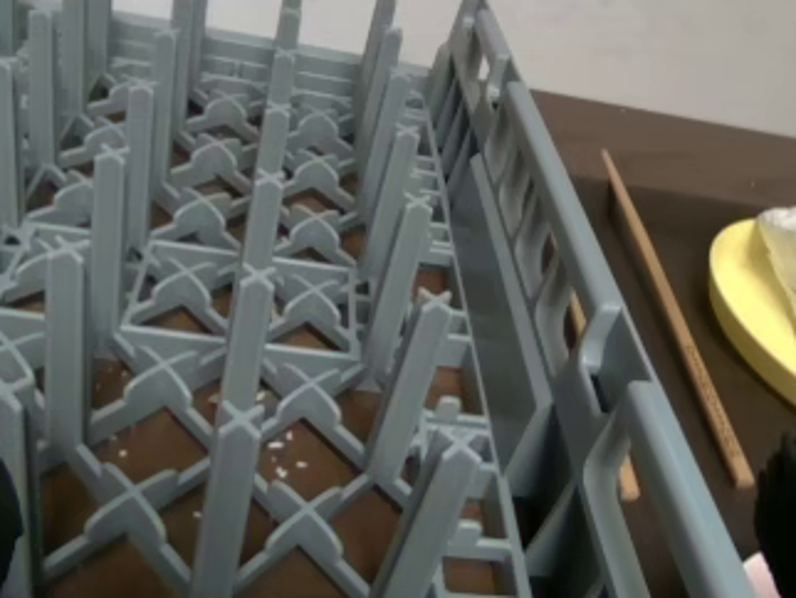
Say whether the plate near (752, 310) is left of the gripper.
Nope

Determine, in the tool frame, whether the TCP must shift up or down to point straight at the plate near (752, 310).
down

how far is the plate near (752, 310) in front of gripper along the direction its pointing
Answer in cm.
28.8

